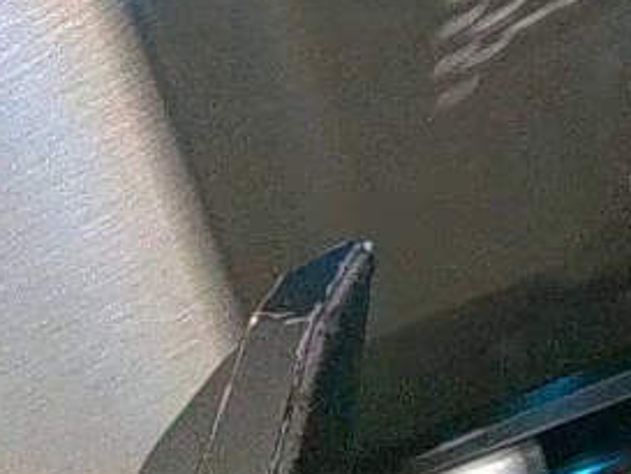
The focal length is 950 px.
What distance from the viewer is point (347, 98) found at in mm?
242

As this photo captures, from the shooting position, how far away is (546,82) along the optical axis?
23.6 cm

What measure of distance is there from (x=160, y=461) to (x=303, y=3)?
174 millimetres

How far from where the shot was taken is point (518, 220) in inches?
9.73

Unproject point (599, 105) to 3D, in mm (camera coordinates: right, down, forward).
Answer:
(74, -34, 238)

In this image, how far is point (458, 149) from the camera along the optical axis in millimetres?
243

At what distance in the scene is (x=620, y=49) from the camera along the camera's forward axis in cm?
23.4

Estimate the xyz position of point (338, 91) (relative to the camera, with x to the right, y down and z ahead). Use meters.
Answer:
(0.006, -0.037, 0.241)

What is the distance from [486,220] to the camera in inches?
9.72

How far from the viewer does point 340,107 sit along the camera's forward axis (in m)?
0.24

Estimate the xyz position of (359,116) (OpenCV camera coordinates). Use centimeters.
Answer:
(1.2, -3.1, 24.3)

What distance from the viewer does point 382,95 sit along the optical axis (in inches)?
9.48

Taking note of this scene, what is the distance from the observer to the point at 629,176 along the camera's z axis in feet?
0.81

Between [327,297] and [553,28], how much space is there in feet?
0.52

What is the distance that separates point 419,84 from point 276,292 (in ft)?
0.50

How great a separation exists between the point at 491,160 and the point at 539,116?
0.056 feet
